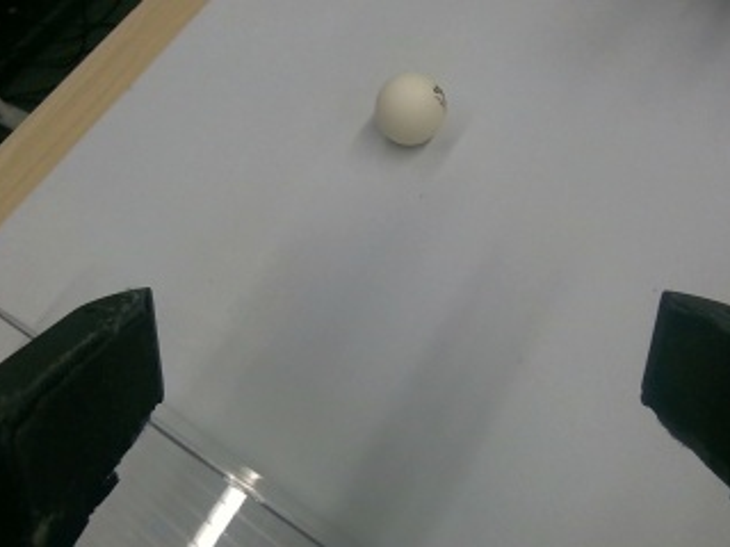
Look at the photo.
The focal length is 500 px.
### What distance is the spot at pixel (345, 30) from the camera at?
Looks like 36.5 cm.

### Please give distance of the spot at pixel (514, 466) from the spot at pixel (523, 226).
~12.3 cm

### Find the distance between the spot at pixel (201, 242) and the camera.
Depth: 30.3 cm.

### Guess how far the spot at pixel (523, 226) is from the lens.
The depth is 26.8 cm.

